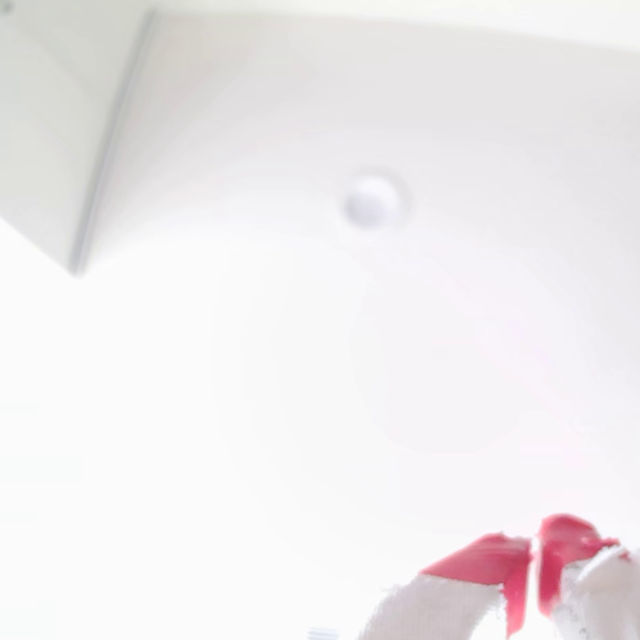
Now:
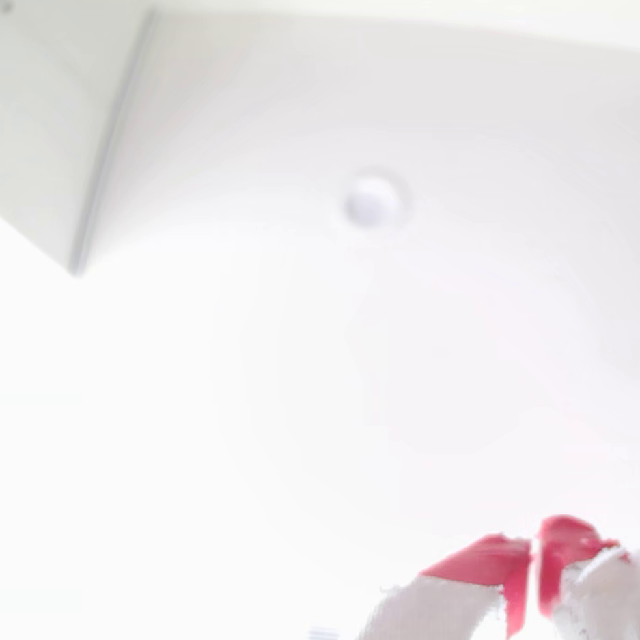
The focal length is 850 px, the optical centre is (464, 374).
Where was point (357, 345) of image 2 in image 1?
[356, 345]
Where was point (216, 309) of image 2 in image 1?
[215, 309]
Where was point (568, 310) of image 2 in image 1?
[567, 311]
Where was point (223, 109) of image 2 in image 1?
[223, 109]
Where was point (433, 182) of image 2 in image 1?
[432, 183]
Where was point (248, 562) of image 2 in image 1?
[247, 562]
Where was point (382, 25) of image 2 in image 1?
[382, 26]
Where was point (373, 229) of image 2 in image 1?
[373, 230]
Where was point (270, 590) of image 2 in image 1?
[268, 590]
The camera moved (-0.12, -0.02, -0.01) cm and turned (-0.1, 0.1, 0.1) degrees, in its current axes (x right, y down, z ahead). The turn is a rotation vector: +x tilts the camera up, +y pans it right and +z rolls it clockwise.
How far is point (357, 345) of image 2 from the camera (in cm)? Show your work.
Match in image 1: (356, 345)
Lens distortion: small
Without the rotation = (356, 345) rotated by (0.1, -0.1, -0.1) degrees = (354, 344)
Disparity in x = 354 - 357 = -3 px, too small to triangulate
Estimated depth ≈ 44.0 cm
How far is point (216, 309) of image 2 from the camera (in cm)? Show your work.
Match in image 1: (215, 309)
Lens distortion: too large to triangulate
Estimated depth ≈ 43.8 cm
